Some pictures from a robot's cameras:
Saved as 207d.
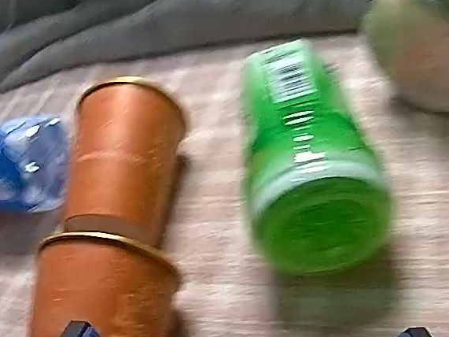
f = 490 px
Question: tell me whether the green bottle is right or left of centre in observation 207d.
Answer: right

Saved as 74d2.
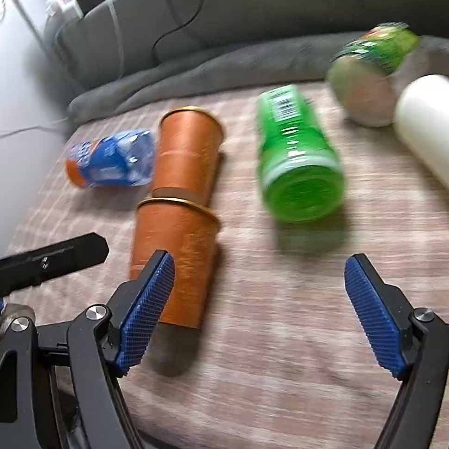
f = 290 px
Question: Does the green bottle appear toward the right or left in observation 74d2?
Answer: right

